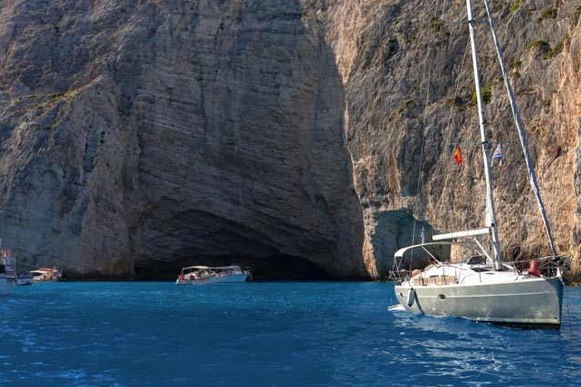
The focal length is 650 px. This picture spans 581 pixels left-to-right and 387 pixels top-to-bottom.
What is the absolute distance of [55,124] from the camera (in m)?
63.7

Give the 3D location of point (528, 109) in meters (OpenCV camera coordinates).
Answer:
(17.29, -6.07, 46.70)

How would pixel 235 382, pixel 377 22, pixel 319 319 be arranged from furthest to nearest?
1. pixel 377 22
2. pixel 319 319
3. pixel 235 382

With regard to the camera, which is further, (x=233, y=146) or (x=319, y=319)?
(x=233, y=146)

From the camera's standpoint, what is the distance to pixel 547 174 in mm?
44734

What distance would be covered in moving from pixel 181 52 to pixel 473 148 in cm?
3211

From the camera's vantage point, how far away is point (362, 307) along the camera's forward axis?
29.3m

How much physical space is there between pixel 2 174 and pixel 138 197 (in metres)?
13.0

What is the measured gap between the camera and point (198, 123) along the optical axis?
213 ft

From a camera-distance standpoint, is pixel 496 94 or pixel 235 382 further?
pixel 496 94

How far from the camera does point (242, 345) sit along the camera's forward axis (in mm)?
17519

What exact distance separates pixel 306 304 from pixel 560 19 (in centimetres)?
2977

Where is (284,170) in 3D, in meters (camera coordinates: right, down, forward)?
(-0.53, -2.20, 62.29)

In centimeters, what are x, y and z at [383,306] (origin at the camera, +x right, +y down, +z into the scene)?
(423, 516, 2975)

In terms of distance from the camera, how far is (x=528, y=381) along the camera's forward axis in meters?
12.0

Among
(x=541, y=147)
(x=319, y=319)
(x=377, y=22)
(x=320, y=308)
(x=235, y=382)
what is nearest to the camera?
(x=235, y=382)

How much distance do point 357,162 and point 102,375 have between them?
148 ft

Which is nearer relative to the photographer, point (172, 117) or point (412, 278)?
point (412, 278)

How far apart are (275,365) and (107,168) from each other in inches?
2074

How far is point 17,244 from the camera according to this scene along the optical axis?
6278 centimetres

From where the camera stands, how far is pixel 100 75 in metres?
66.3

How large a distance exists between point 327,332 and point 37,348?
26.9 feet

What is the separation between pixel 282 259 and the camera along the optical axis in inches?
2819
